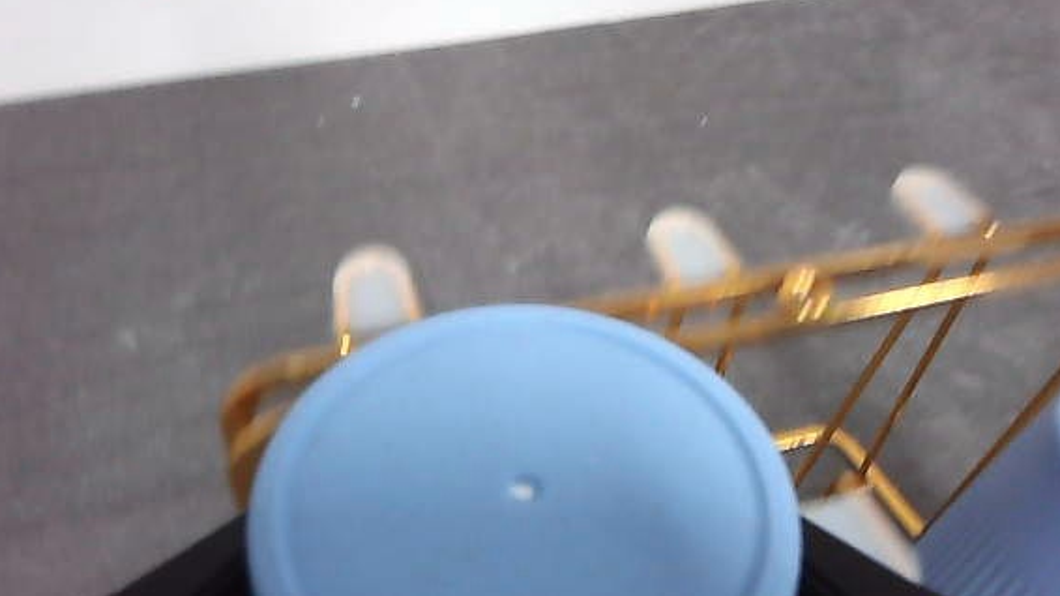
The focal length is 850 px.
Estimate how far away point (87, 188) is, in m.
0.454
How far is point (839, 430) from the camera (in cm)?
36.8
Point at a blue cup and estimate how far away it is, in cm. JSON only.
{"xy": [527, 523], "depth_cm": 8.7}
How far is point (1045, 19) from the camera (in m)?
0.645
